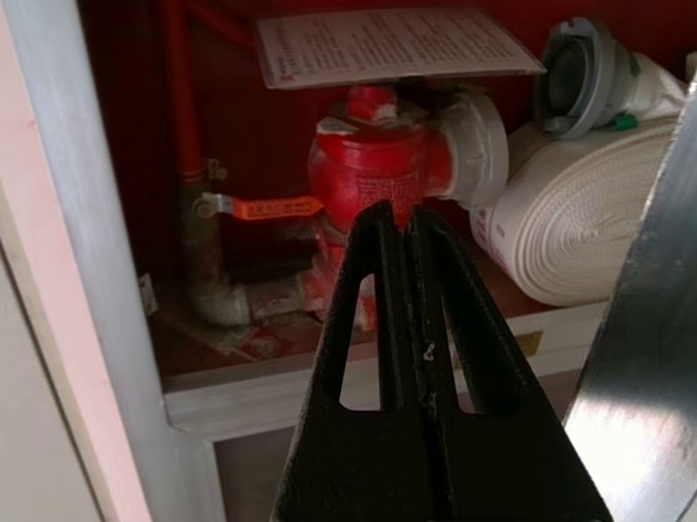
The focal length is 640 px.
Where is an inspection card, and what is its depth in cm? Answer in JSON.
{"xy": [395, 44], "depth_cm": 48.8}
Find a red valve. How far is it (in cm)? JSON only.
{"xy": [369, 166], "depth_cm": 52.6}
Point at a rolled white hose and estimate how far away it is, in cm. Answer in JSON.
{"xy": [579, 221], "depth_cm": 62.4}
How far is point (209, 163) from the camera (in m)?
0.544
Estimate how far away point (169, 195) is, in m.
0.556
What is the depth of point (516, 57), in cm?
47.7
